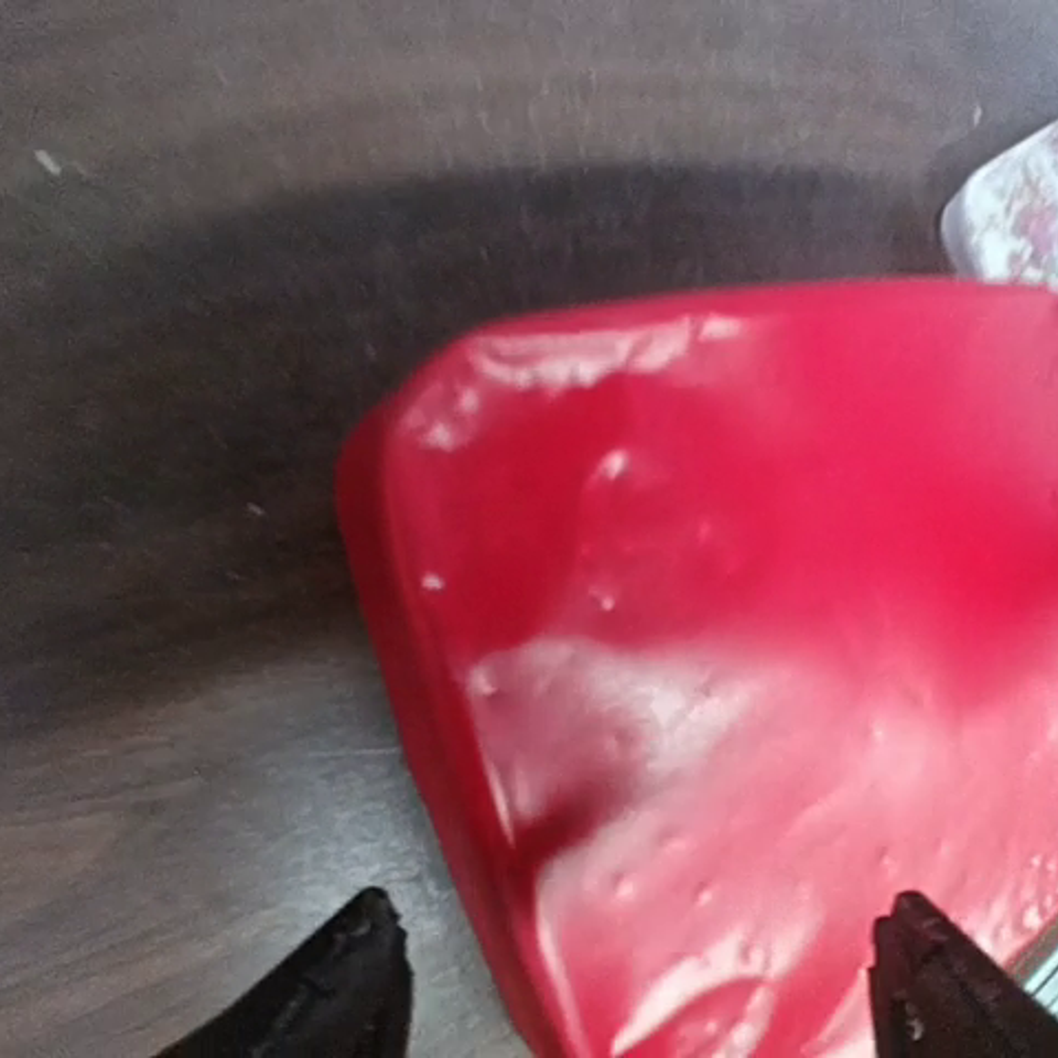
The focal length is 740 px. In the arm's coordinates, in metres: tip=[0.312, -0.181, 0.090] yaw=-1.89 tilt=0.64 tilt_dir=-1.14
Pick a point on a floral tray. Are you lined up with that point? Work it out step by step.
Floral tray: at (1048, 214)
Spot straight below the gripper: (596, 895)
Error right in the picture ≈ 0.233 m
Error up in the picture ≈ 0.197 m
Picture right, in the arm's axes = (cos(yaw), sin(yaw)) = (cos(-1.89), sin(-1.89)) = (-0.314, -0.949)
Picture up, in the arm's axes = (-sin(yaw), cos(yaw)) = (0.949, -0.314)
Move = error right × picture right + error up × picture up = 0.233 × (-0.314, -0.949) + 0.197 × (0.949, -0.314) = (0.114, -0.283) m
Goal = tip + move = (0.312, -0.181) + (0.114, -0.283) = (0.426, -0.464) m
Length of the move = √(0.114² + (-0.283)²) = 0.305 m
Lined up (within 0.02 m)? 0.305 ≥ 0.02, so no
